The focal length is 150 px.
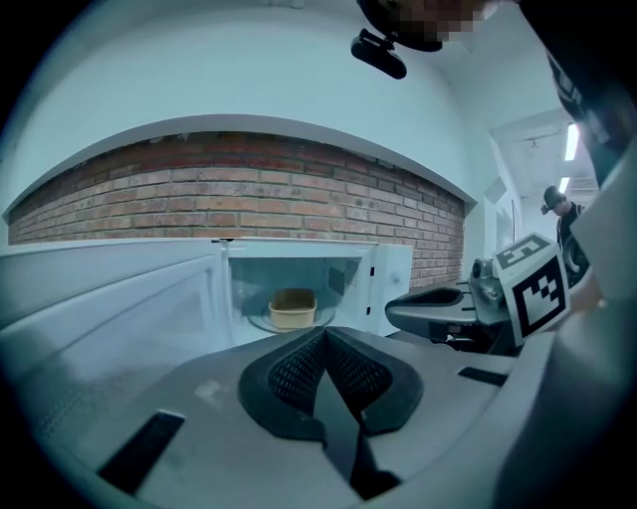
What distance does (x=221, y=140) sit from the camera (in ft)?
1.44

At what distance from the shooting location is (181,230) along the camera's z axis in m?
0.43

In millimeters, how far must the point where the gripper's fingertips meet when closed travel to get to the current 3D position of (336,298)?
349

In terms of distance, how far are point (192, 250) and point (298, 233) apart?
0.45m

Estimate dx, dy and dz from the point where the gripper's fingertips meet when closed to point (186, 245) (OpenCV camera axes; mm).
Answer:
(-140, -62, 10)

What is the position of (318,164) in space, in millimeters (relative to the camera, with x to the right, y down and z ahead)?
(-9, -372, 571)

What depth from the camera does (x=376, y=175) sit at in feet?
2.18

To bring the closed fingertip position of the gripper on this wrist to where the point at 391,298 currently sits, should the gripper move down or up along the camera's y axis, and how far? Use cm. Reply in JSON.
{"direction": "down", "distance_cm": 5.6}

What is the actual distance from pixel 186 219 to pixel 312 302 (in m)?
0.53

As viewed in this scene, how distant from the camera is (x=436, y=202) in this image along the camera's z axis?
0.83m

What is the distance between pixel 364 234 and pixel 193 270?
2.097 feet

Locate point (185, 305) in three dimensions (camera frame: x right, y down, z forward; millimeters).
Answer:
(-140, 54, 121)

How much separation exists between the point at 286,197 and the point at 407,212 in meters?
0.64

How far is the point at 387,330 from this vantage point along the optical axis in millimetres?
346

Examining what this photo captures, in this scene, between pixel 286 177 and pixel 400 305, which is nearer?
pixel 400 305

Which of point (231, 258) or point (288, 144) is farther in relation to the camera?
point (288, 144)

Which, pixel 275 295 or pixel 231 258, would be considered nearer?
pixel 231 258

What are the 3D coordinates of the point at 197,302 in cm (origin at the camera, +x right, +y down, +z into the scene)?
(-14.8, 5.9, 14.7)

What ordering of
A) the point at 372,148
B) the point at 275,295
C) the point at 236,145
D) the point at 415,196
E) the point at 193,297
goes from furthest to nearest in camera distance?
the point at 415,196 > the point at 372,148 > the point at 236,145 > the point at 275,295 > the point at 193,297

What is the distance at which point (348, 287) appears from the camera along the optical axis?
0.39m

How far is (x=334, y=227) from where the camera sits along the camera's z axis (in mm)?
616

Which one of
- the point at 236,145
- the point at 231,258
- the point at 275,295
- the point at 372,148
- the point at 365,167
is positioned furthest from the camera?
the point at 365,167

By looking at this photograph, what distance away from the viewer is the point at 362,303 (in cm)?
34.7

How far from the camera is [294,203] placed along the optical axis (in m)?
0.56

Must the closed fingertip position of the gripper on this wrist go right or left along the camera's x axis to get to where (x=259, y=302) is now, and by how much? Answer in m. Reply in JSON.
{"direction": "left", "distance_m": 0.200}

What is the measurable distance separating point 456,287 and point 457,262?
4.189 ft

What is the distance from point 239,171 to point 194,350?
1.874 ft
